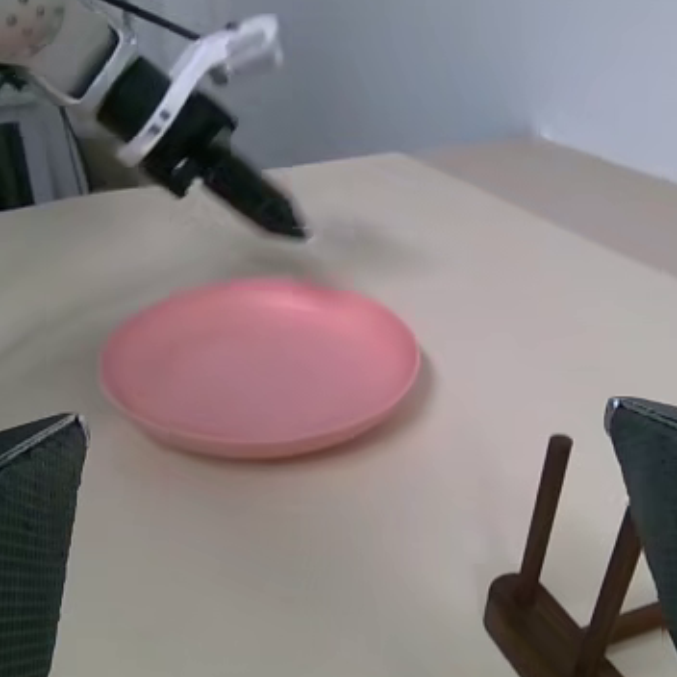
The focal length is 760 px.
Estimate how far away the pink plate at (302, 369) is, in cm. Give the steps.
Real size ≈ 17.6 cm
Endpoints: (100, 369), (418, 369)
Apparent size = 418 - 100 = 318 px
Depth = focal length * real size / apparent size = 760 * 17.6 / 318 = 42.1 cm
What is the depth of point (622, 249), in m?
0.61
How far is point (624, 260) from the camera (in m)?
0.59
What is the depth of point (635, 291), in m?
0.54
